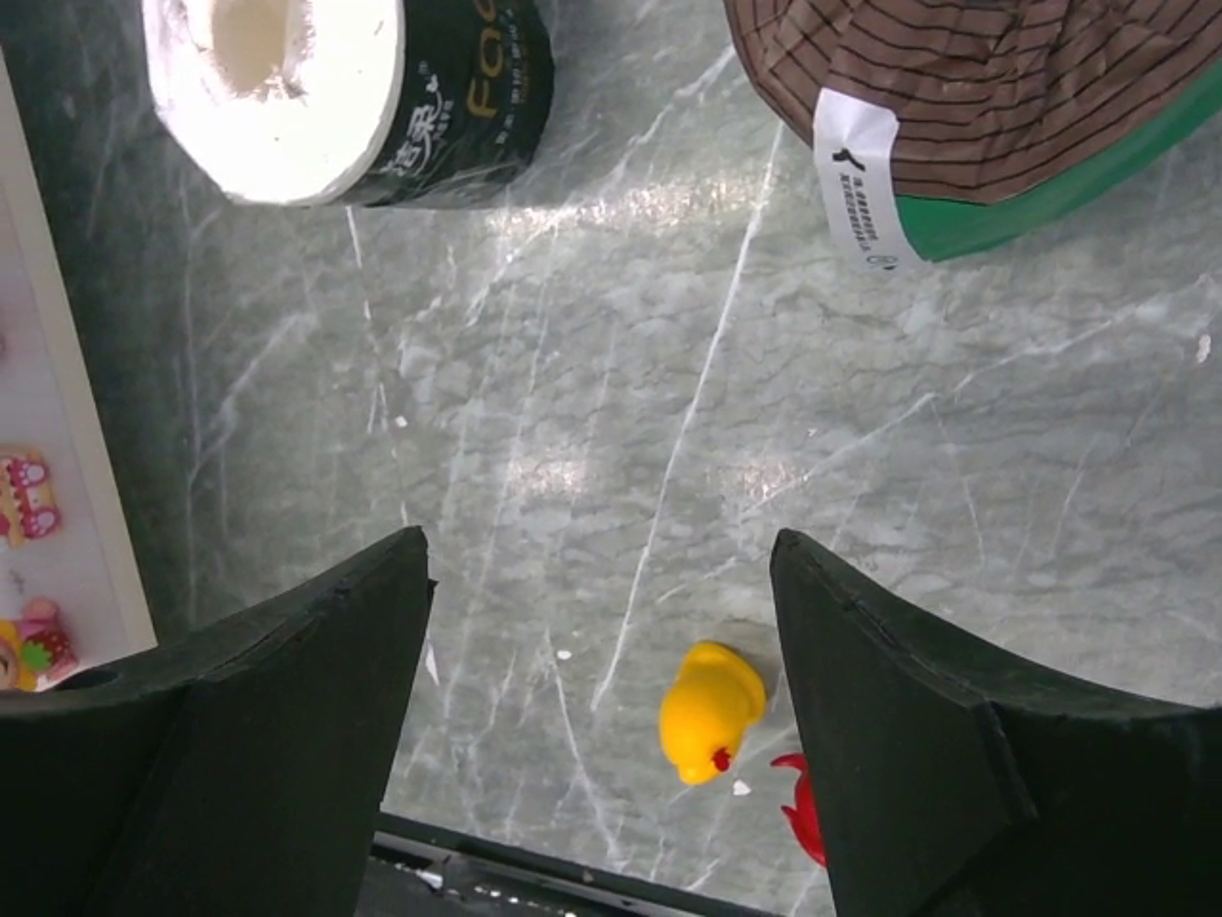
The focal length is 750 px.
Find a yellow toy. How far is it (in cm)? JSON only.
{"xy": [718, 696], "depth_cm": 30.7}
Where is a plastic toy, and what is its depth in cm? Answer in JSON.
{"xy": [799, 826], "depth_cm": 30.0}
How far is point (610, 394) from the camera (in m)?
0.328
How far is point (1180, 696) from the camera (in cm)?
27.4
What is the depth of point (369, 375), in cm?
37.8
